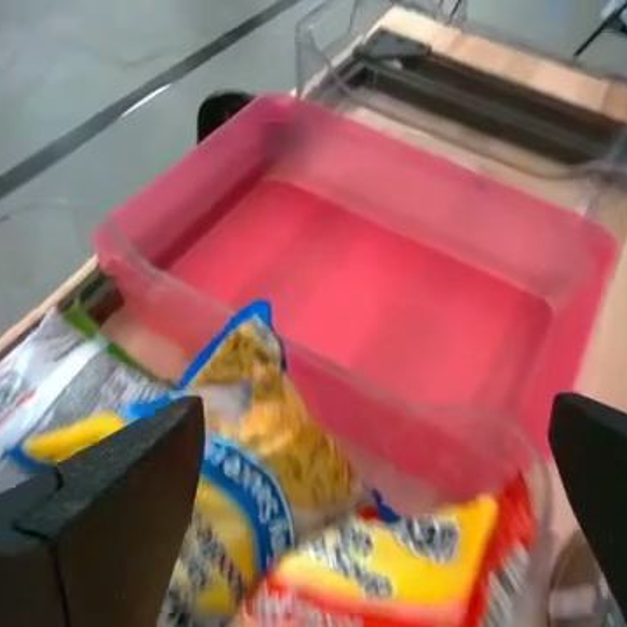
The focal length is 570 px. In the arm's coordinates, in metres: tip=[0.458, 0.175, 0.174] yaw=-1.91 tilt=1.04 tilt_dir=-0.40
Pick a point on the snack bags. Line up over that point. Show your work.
Snack bags: at (235, 471)
Where the gripper would land: (333, 550)
Offset right in the image ≈ -0.034 m
Offset up in the image ≈ 0.034 m
Image right, in the arm's axes = (cos(yaw), sin(yaw)) = (cos(-1.91), sin(-1.91)) = (-0.333, -0.943)
Image up, in the arm's axes = (-sin(yaw), cos(yaw)) = (0.943, -0.333)
Move = offset right × image right + offset up × image up = -0.034 × (-0.333, -0.943) + 0.034 × (0.943, -0.333) = (0.043, 0.021) m
New position = tip + move = (0.458, 0.175) + (0.043, 0.021) = (0.501, 0.196) m
Distance to move = √(0.043² + 0.021²) = 0.048 m
Lined up before the move (within 0.02 m)? 0.048 ≥ 0.02, so no
